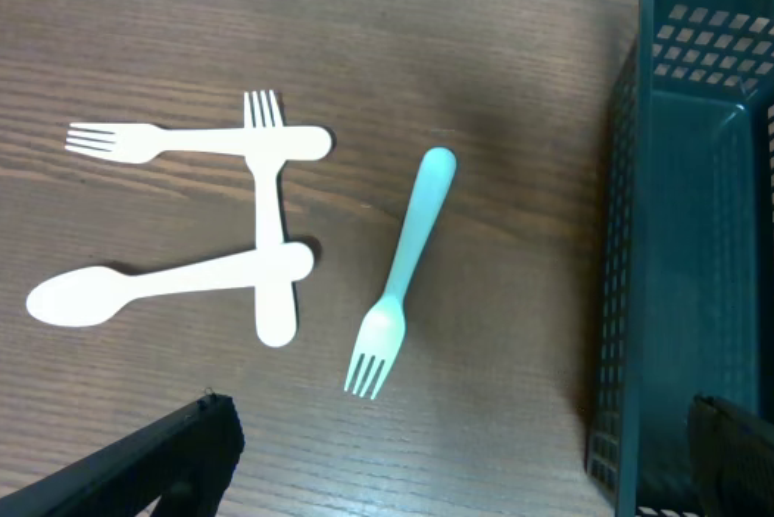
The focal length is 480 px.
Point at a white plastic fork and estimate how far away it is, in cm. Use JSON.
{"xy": [116, 142], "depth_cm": 30.0}
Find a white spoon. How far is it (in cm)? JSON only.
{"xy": [80, 296], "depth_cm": 27.0}
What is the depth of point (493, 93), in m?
0.33
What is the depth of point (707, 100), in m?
0.33
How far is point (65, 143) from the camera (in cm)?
30.0
